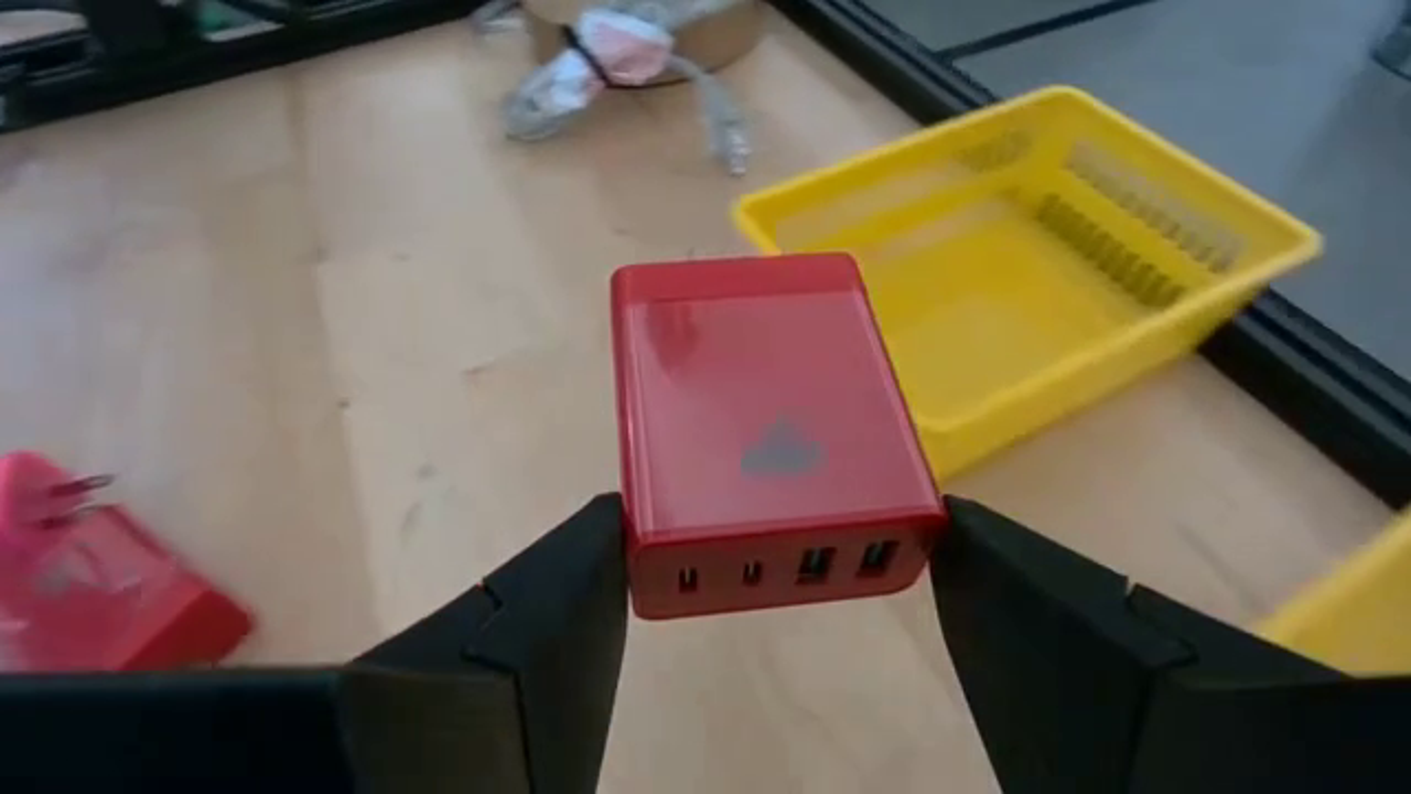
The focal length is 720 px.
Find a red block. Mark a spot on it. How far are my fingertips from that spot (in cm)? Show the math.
Where the fingertips would meet: pixel (778, 521), depth: about 10.9 cm
Red block: pixel (781, 499), depth: about 10.1 cm
Ahead = object depth - fingertip depth = 10.1 - 10.9 = -0.8 cm
Right of the fingertips: about 0.0 cm
Down from the fingertips: about -0.4 cm
Total distance = sqrt(ahead^2 + right^2 + down^2) = sqrt((-0.8)^2 + 0.0^2 + (-0.4)^2) = 0.9 cm
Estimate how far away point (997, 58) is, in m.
2.063
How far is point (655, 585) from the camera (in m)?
0.104
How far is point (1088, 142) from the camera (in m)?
0.271
